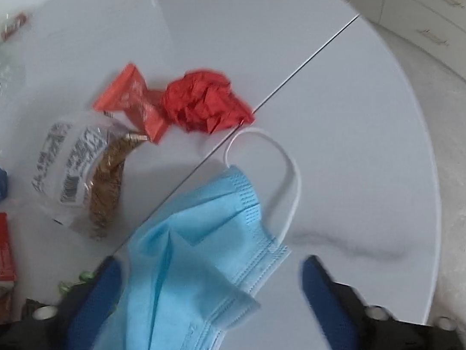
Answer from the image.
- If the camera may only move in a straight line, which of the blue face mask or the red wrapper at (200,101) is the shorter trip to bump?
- the blue face mask
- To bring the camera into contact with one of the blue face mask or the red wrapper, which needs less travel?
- the blue face mask
